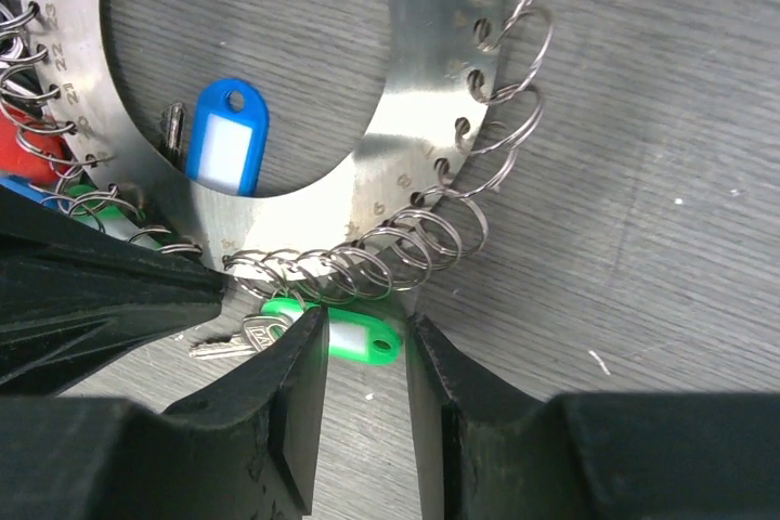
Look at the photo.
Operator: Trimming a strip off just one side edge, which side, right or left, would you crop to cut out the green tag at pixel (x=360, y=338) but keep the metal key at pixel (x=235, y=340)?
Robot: right
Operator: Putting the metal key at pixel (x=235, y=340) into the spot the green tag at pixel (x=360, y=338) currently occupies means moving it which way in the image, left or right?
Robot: right
